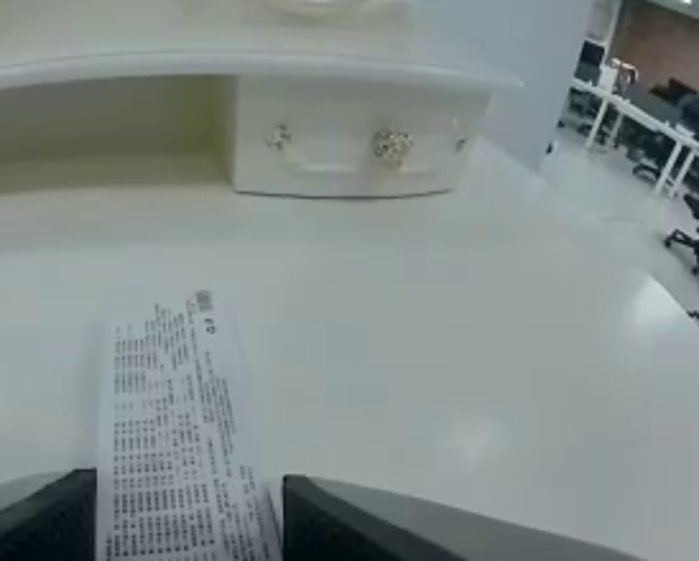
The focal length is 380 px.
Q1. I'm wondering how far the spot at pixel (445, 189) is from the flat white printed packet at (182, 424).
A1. About 24.9cm.

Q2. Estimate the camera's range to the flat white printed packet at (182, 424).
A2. About 11.4cm.

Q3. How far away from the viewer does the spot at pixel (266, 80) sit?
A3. About 19.5cm.

